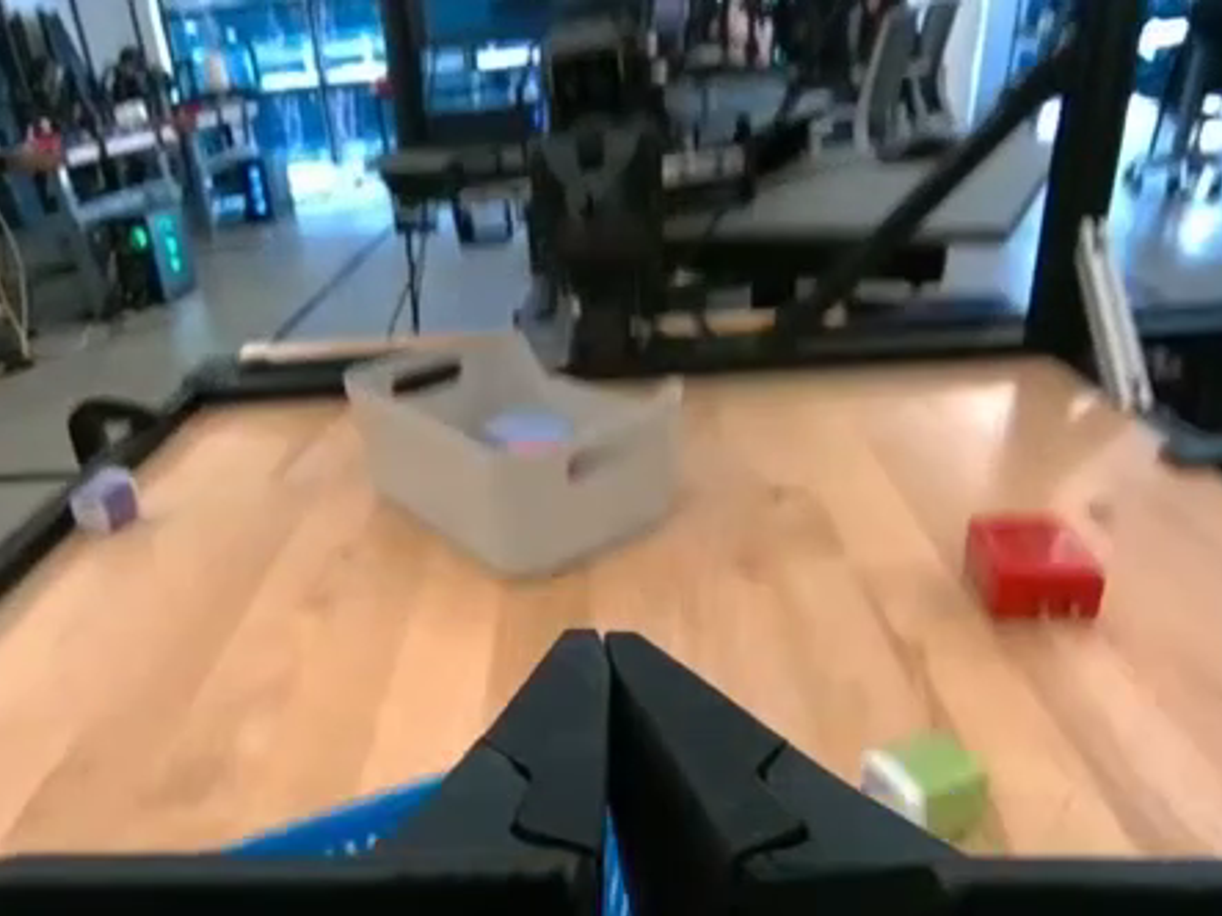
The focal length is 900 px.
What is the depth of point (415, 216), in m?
1.22
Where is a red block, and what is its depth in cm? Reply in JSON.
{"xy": [1033, 564], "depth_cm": 41.5}
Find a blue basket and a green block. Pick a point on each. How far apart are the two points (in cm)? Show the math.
Blue basket: at (346, 831), depth ≈ 28.1 cm
Green block: at (922, 773), depth ≈ 30.8 cm
Gap in the image plane ≈ 19.5 cm
Depth gap = 30.8 − 28.1 = 2.7 cm
Straight-line distance = √(gap in the image plane² + depth gap²) = √(19.5² + 2.7²) = 19.7 cm
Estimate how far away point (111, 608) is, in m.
0.51
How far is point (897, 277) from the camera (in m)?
0.92
